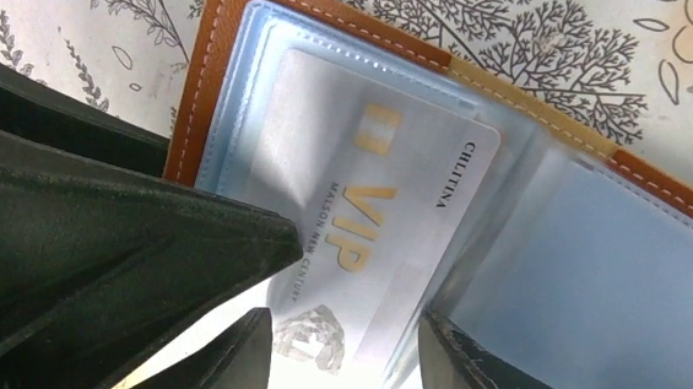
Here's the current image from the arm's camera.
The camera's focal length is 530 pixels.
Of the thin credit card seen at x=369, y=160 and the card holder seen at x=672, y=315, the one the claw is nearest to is the thin credit card.
